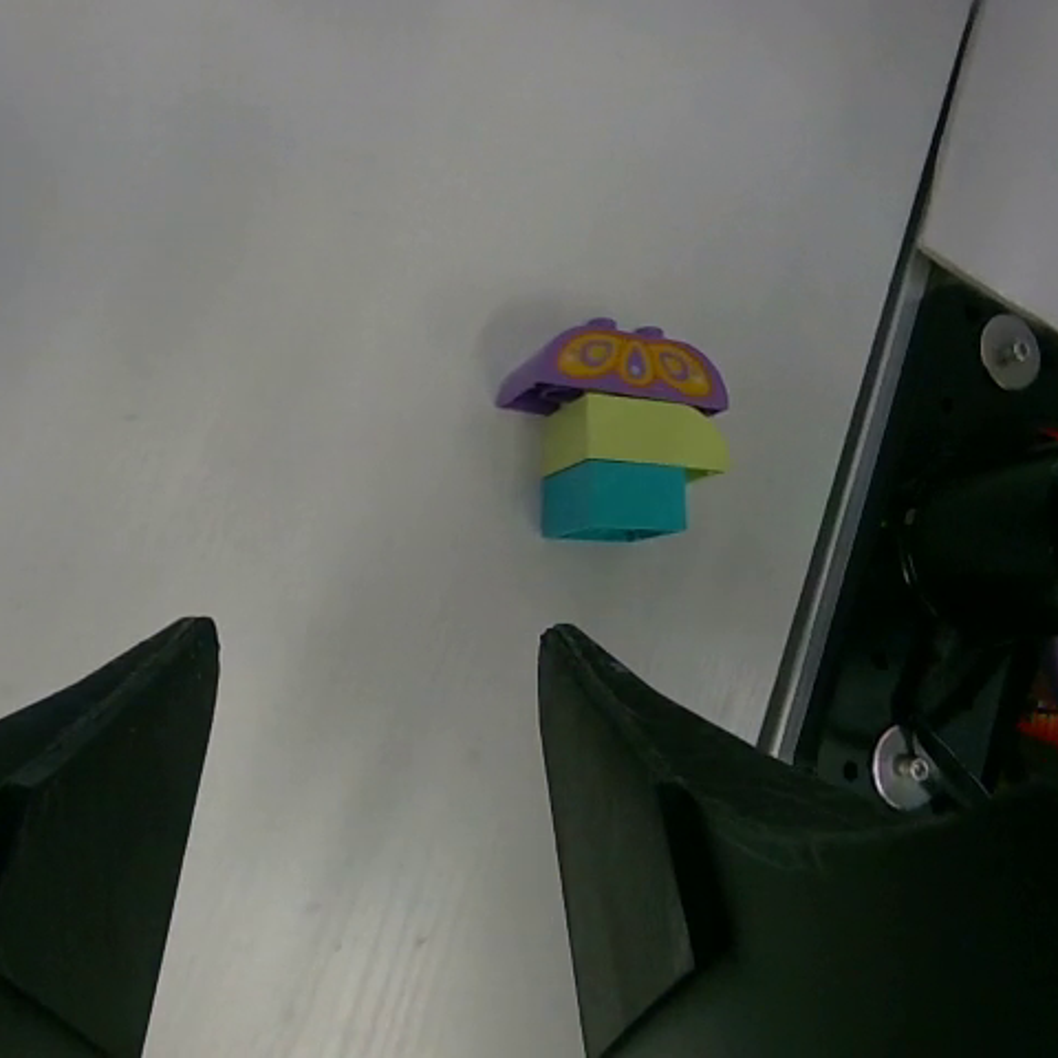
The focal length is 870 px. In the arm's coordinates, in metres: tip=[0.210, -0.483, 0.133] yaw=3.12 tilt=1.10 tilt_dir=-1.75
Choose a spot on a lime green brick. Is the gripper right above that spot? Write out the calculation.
Lime green brick: at (600, 424)
Where the gripper would land: (278, 665)
Error right in the image ~ 0.085 m
Error up in the image ~ 0.069 m
Image right, in the arm's axes = (cos(yaw), sin(yaw)) = (cos(3.12), sin(3.12)) = (-1.000, 0.022)
Image up, in the arm's axes = (-sin(yaw), cos(yaw)) = (-0.022, -1.000)
Move = error right * image right + error up * image up = 0.085 * (-1.000, 0.022) + 0.069 * (-0.022, -1.000) = (-0.087, -0.067) m
New position = tip + move = (0.210, -0.483) + (-0.087, -0.067) = (0.123, -0.550) m
Distance to move = sqrt((-0.087)**2 + (-0.067)**2) = 0.110 m
Lined up (within 0.02 m)? 0.110 >= 0.02, so no
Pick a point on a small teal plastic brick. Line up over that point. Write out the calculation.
Small teal plastic brick: at (600, 497)
Where the gripper would land: (278, 665)
Error right in the image ~ 0.085 m
Error up in the image ~ 0.048 m
Image right, in the arm's axes = (cos(yaw), sin(yaw)) = (cos(3.12), sin(3.12)) = (-1.000, 0.022)
Image up, in the arm's axes = (-sin(yaw), cos(yaw)) = (-0.022, -1.000)
Move = error right * image right + error up * image up = 0.085 * (-1.000, 0.022) + 0.048 * (-0.022, -1.000) = (-0.086, -0.046) m
New position = tip + move = (0.210, -0.483) + (-0.086, -0.046) = (0.124, -0.529) m
Distance to move = sqrt((-0.086)**2 + (-0.046)**2) = 0.098 m
Lined up before moving (within 0.02 m)? 0.098 >= 0.02, so no
